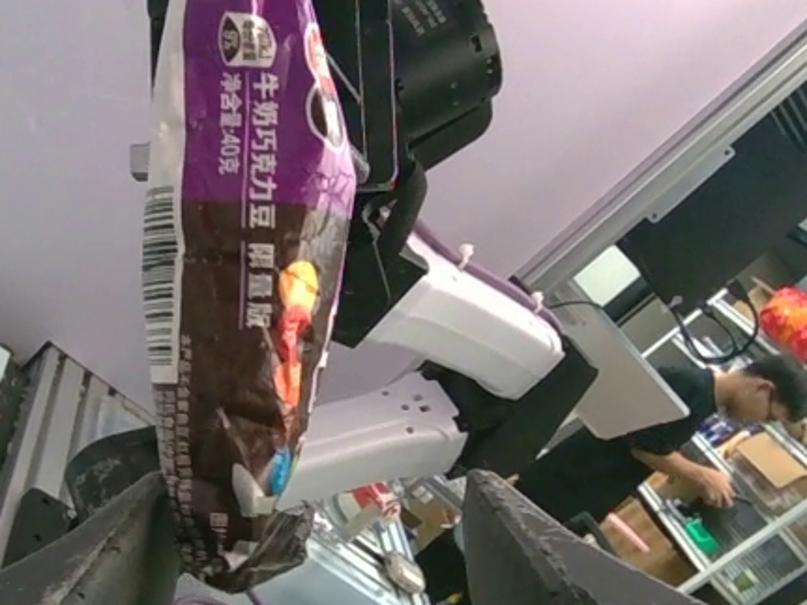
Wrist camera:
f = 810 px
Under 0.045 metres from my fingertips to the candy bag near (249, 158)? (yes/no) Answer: No
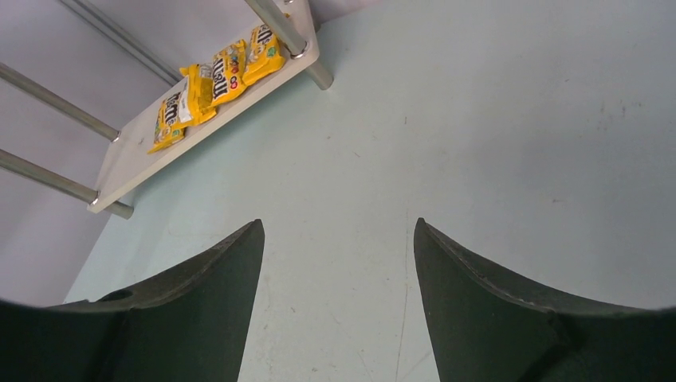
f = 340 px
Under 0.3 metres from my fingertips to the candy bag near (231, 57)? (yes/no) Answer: No
